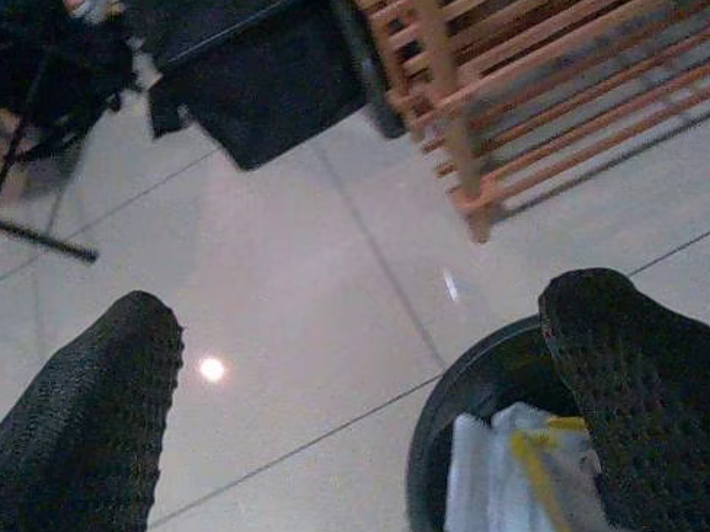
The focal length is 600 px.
Work out how far the spot at pixel (x=205, y=146) is from the camera's viewpoint. Answer in millimeters.
1014
What is the depth separation between the spot at pixel (x=460, y=54) and the spot at pixel (x=261, y=175), the farther of the two in millimeters?
346
Which is farther out, the spot at pixel (x=112, y=5) or the spot at pixel (x=493, y=230)?
spot at pixel (x=112, y=5)
how far the spot at pixel (x=205, y=146) from the spot at pixel (x=112, y=5)
Answer in millimeters.
396
